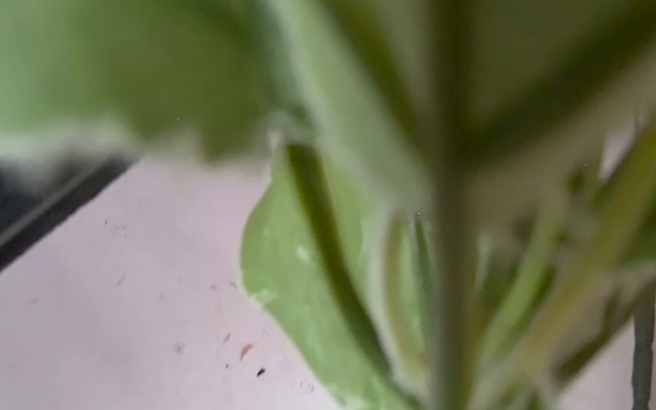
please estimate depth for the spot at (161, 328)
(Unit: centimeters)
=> Approximately 32.8 cm.
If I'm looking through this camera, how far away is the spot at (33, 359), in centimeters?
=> Maybe 33.9 cm.
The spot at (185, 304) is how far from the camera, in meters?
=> 0.331 m from the camera.
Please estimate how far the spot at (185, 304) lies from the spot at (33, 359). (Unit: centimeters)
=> It's about 7.7 cm.
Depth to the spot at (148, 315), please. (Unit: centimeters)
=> I'd say 33.4 cm.
